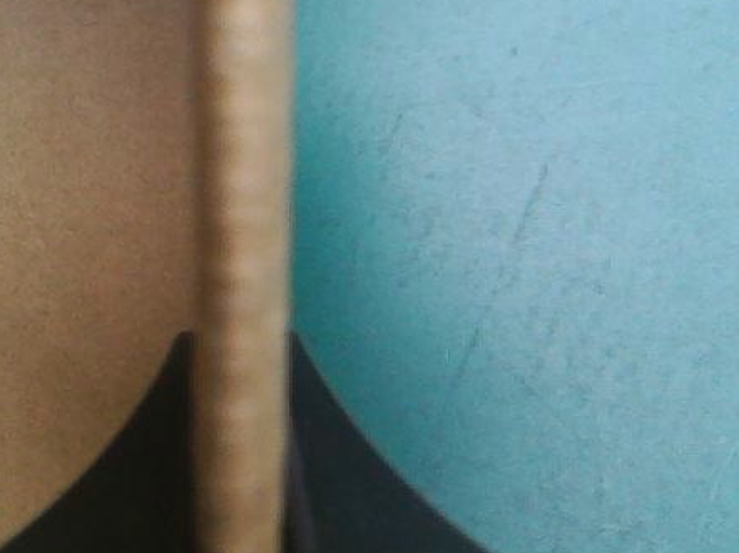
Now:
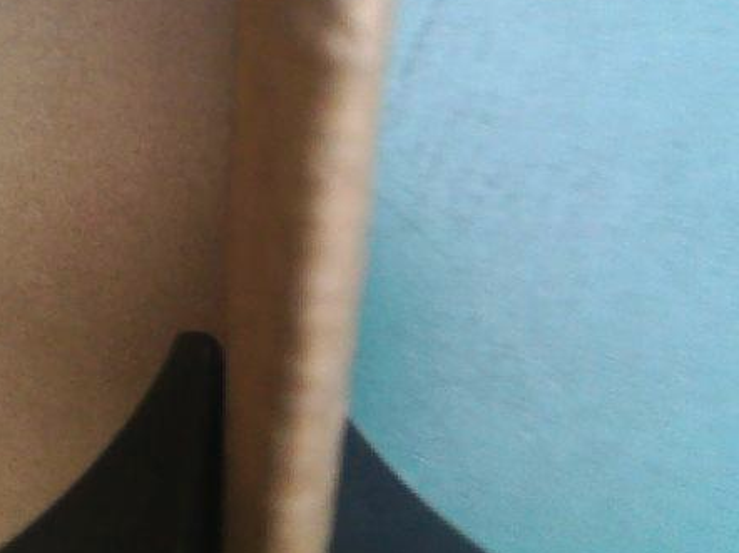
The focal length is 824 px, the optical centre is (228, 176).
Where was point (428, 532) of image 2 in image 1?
on the gripper
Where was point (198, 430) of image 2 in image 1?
on the gripper
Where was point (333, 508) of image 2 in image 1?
on the gripper
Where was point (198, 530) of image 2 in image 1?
on the gripper
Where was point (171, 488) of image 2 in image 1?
on the gripper
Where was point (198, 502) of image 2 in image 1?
on the gripper
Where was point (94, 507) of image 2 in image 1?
on the gripper
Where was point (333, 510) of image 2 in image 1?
on the gripper
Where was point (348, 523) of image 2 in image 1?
on the gripper
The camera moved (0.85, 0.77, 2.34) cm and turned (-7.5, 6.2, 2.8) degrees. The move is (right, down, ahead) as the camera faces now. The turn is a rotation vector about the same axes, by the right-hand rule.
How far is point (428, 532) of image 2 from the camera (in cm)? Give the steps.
In image 1: it moves with the camera, so can't triangulate
Depth ≈ 7.2 cm
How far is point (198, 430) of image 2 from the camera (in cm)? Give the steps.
In image 1: it moves with the camera, so can't triangulate
Depth ≈ 9.1 cm
